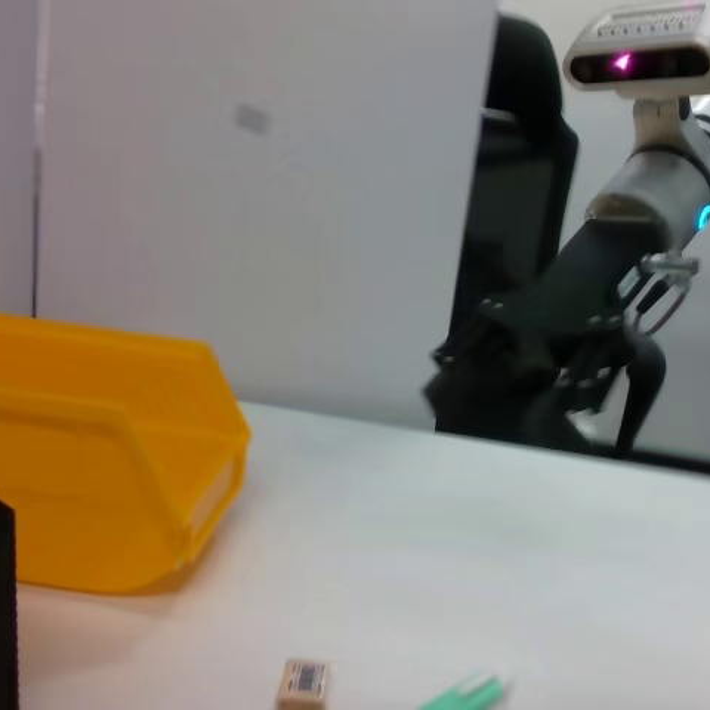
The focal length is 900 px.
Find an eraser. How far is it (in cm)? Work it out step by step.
Pixel: (305, 681)
Edge pixels: (281, 684), (327, 684)
Size in the image = 327 − 281 = 46 px
Physical size ≈ 2.2 cm
Depth = focal length × physical size ÷ size in the image = 900 × 2.2 ÷ 46 = 43.0 cm
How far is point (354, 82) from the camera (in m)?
0.80
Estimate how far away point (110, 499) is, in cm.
48.3
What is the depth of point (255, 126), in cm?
81.5
